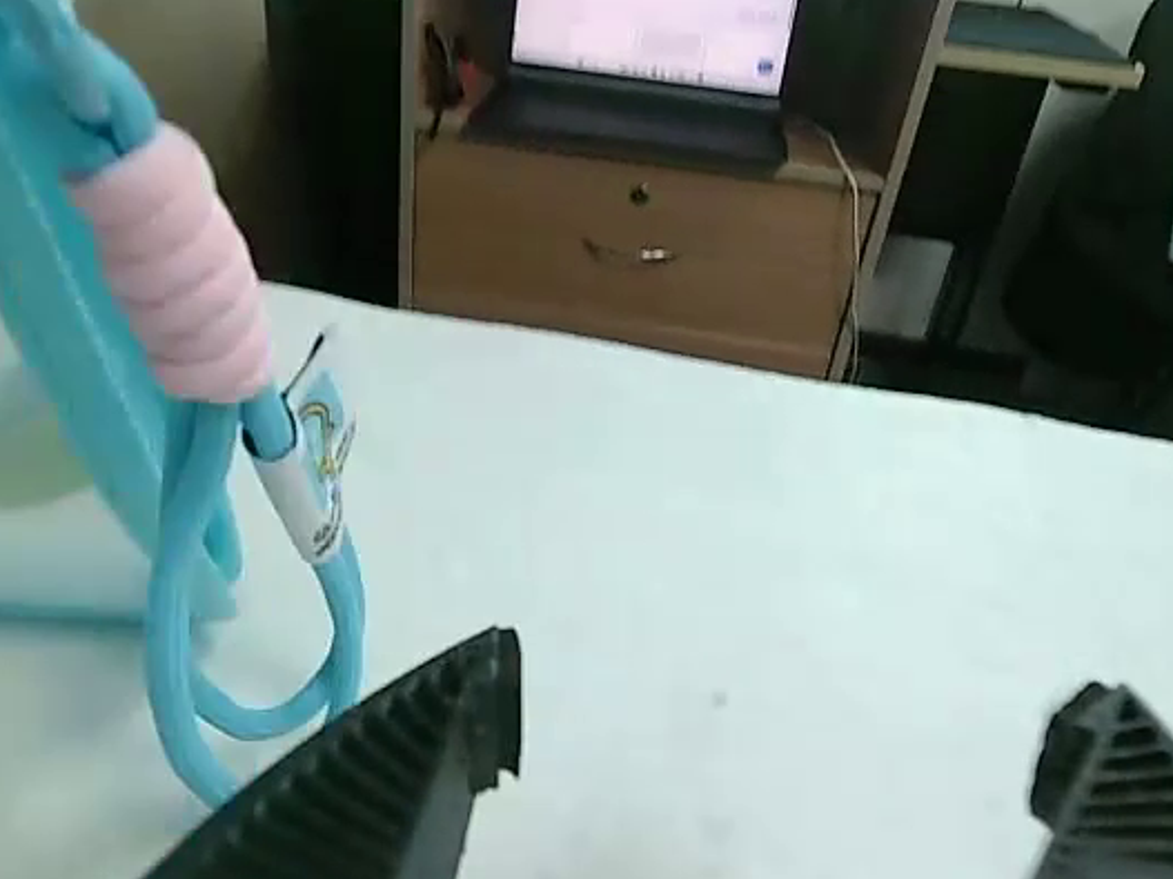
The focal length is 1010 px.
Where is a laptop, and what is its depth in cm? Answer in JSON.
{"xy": [659, 43], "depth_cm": 127.1}
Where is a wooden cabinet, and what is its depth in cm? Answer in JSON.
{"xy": [626, 243], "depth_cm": 118.4}
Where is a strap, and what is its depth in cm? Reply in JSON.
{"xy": [172, 621], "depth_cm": 16.4}
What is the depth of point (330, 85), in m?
1.498
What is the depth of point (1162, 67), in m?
1.366
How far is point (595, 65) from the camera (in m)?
1.296
